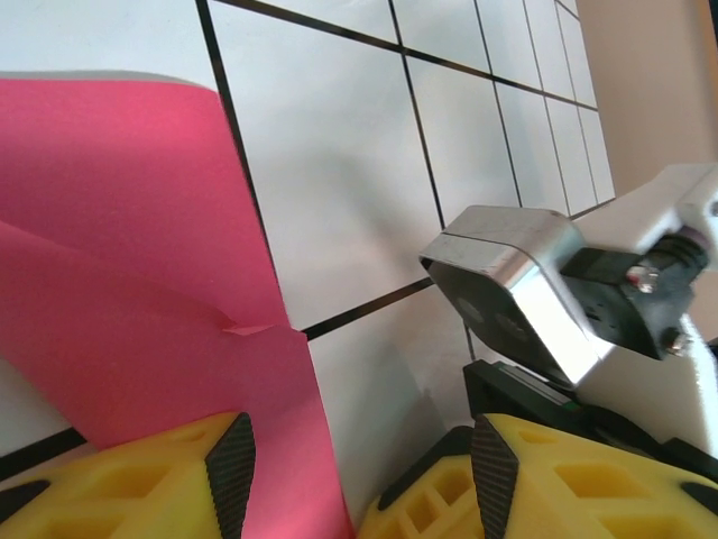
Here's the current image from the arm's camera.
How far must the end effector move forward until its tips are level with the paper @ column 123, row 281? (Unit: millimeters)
14 millimetres
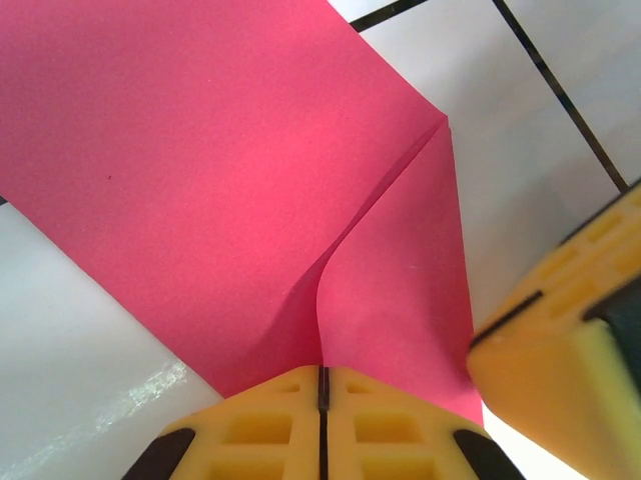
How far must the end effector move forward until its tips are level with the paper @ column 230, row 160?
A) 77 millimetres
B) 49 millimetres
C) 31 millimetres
C
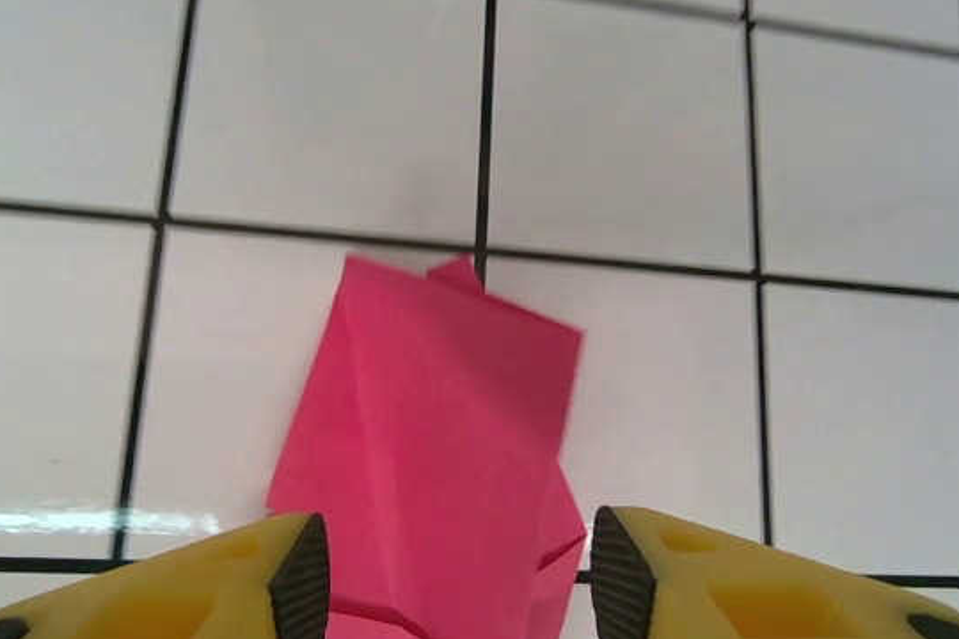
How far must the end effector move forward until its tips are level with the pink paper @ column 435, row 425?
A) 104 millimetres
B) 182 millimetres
A
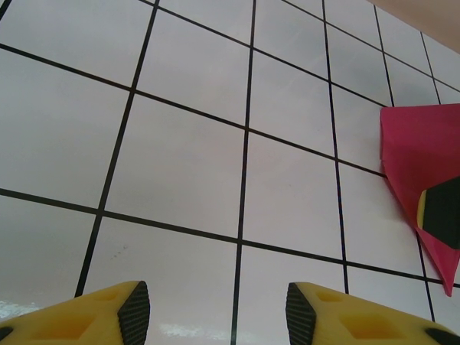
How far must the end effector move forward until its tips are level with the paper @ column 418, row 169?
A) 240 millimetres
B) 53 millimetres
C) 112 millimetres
A
